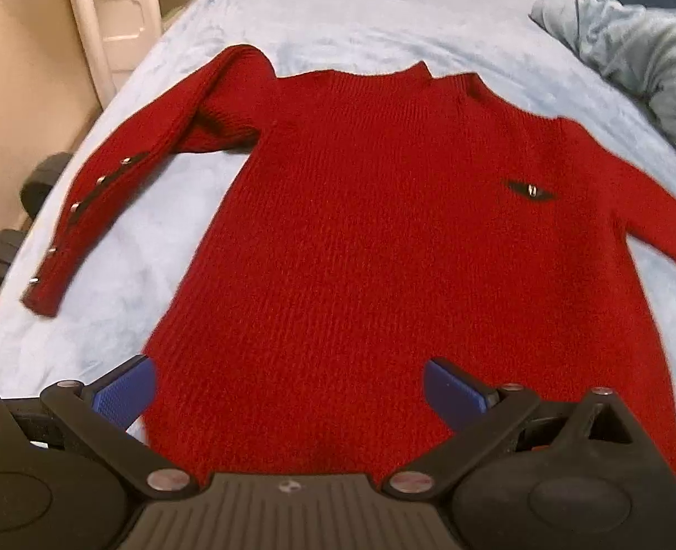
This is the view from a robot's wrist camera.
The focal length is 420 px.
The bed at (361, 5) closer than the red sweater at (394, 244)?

Nope.

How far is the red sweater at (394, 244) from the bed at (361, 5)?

0.650 metres.

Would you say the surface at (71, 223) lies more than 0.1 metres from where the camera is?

Yep.

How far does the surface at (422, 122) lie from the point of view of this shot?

0.474 metres.

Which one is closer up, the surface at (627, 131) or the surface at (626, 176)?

The surface at (626, 176).

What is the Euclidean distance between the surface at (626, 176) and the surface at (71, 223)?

0.693 metres.

